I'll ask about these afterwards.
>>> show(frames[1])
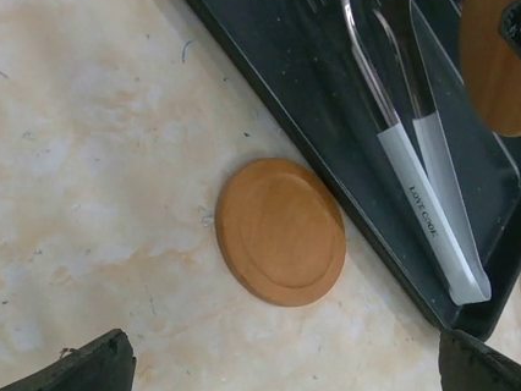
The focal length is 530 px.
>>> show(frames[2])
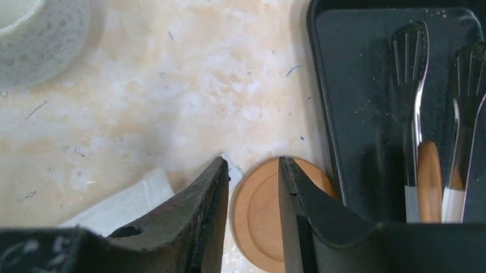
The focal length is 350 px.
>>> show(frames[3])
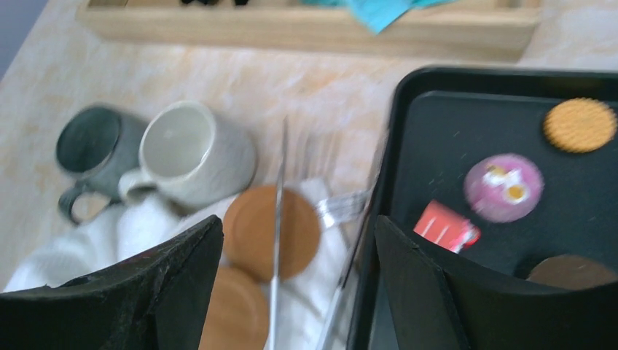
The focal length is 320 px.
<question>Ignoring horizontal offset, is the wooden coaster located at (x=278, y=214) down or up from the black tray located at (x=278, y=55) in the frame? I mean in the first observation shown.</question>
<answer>down</answer>
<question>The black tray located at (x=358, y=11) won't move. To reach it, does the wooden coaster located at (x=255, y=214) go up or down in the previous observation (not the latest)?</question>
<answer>up</answer>
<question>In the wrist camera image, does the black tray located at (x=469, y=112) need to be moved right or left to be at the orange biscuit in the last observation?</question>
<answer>right</answer>
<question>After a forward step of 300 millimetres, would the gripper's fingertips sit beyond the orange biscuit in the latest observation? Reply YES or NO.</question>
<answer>YES</answer>
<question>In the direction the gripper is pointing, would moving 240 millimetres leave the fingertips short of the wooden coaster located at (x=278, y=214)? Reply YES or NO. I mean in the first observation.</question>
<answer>NO</answer>
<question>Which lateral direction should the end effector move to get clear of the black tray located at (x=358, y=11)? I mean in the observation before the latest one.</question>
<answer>left</answer>
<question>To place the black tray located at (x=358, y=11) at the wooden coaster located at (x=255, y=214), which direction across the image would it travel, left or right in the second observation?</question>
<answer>left</answer>
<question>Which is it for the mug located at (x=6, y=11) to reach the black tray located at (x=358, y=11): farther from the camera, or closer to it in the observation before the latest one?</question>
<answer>farther</answer>
